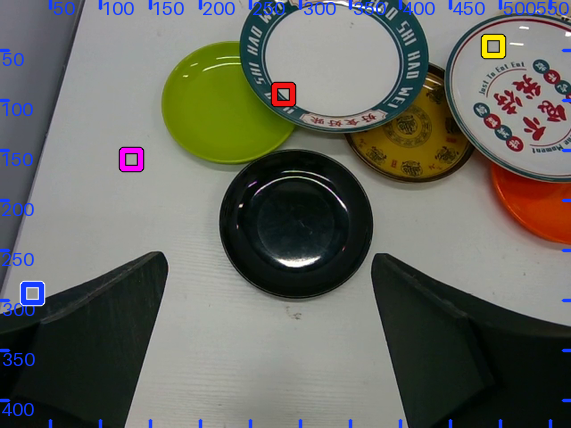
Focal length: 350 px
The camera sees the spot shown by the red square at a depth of 0.363 meters.
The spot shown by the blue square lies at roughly 0.340 meters from the camera.
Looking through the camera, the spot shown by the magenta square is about 0.376 meters away.
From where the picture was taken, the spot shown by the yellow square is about 0.379 meters away.
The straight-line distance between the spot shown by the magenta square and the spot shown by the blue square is 0.166 meters.
